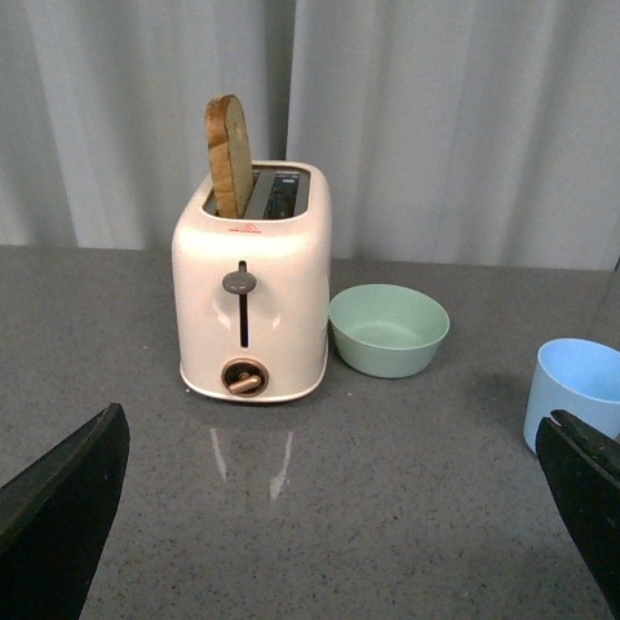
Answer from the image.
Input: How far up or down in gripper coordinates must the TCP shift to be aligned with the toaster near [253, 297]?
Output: down 11.1 cm
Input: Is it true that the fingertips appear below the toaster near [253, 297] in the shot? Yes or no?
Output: yes
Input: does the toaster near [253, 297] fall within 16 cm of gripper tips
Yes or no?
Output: no
